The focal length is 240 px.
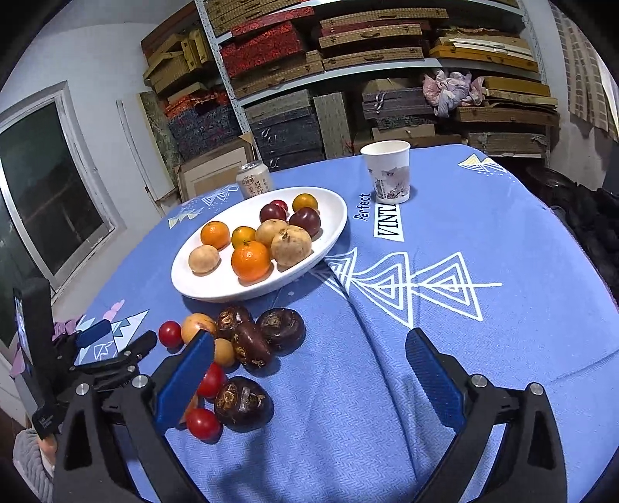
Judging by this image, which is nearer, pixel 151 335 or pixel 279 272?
pixel 151 335

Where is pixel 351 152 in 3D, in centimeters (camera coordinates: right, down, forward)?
(23.1, -64.6, 125.7)

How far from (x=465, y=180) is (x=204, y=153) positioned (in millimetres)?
1475

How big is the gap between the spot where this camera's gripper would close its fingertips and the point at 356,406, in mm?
72

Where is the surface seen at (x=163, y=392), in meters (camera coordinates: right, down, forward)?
(-0.051, 0.044, 0.062)

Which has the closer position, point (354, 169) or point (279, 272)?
point (279, 272)

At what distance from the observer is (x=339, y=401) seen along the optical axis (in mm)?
150

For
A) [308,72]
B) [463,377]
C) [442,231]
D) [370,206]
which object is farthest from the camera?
[308,72]

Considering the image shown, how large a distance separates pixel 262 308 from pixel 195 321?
0.07 m

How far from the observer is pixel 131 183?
3.737ft

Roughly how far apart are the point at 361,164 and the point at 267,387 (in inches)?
18.60

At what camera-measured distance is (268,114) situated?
1.18 meters

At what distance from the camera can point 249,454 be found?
13.0cm

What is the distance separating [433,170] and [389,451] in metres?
0.45

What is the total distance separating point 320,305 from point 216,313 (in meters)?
0.12

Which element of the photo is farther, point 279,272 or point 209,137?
point 209,137

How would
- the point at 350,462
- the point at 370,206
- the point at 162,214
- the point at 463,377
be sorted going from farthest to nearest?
1. the point at 162,214
2. the point at 370,206
3. the point at 350,462
4. the point at 463,377

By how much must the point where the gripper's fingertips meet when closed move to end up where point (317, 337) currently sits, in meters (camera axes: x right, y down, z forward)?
(0.004, 0.027, 0.071)

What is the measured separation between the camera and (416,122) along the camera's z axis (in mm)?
1013

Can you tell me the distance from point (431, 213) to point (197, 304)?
0.33 meters

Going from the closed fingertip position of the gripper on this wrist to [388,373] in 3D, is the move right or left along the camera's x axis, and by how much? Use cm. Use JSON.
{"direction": "right", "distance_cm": 5.1}

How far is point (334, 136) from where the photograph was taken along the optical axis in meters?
1.21

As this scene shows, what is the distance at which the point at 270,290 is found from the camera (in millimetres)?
235

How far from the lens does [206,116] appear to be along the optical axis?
126.1 cm

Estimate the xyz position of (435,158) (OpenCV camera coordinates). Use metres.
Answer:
(0.267, -0.226, 0.425)

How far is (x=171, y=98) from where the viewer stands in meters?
1.20

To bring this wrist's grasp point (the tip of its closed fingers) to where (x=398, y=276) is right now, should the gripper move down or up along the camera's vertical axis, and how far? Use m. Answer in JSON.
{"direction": "up", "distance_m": 0.025}
